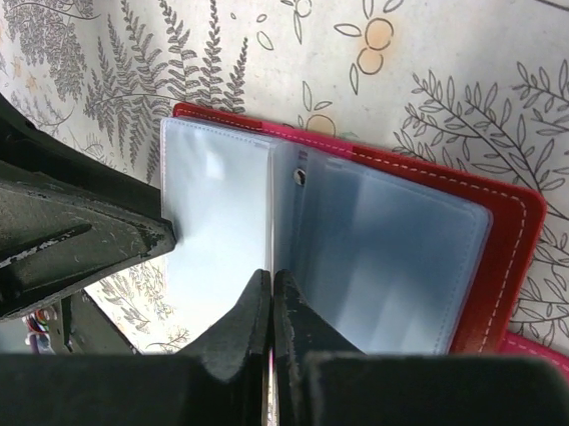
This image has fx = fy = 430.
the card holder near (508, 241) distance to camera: 11.7 centimetres
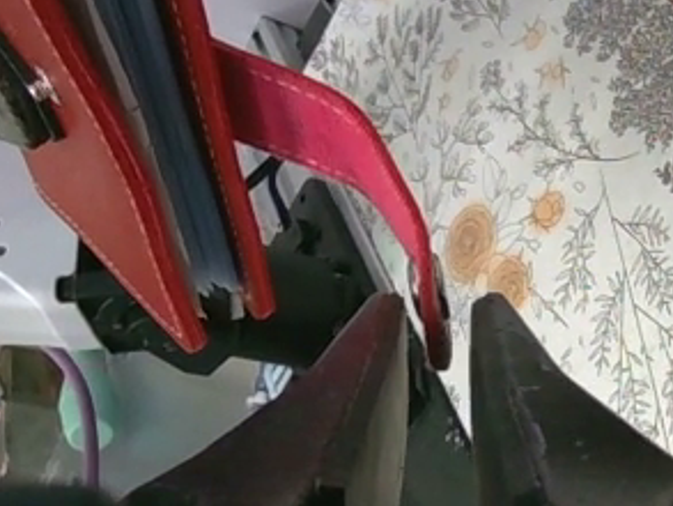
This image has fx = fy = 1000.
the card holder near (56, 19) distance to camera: 14.3 centimetres
